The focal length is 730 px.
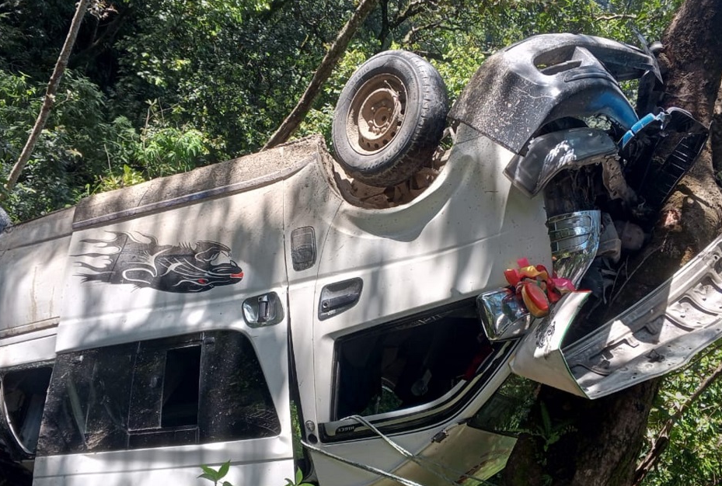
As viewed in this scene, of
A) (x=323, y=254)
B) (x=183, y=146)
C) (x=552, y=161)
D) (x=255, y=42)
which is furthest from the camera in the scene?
(x=255, y=42)

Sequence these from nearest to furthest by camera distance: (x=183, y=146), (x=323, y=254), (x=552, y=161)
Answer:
(x=552, y=161) < (x=323, y=254) < (x=183, y=146)

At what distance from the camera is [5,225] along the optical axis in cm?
546

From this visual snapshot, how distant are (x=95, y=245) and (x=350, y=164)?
1.80 meters

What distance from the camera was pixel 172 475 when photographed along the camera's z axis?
374 centimetres

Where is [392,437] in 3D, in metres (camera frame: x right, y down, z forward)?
(0.14, 0.88, 3.33)

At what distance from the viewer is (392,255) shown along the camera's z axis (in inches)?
135

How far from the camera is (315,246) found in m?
3.67

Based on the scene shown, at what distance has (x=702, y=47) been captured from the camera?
12.6 feet

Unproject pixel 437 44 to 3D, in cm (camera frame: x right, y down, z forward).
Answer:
(140, -366, 1352)

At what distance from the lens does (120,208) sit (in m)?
4.47

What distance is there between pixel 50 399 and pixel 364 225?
2147 mm

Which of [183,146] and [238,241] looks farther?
[183,146]

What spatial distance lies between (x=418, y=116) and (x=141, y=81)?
10.3 meters

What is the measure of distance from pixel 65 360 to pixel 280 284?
1.49 metres

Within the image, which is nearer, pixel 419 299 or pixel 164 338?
pixel 419 299

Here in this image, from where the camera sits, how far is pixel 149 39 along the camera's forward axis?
1109 cm

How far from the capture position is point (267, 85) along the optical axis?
11298mm

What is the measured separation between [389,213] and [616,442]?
57.6 inches

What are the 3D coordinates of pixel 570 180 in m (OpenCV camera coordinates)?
(0.92, -0.27, 3.21)

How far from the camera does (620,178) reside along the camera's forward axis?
3.37 metres

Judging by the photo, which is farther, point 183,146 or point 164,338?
point 183,146

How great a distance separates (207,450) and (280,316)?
0.77 metres
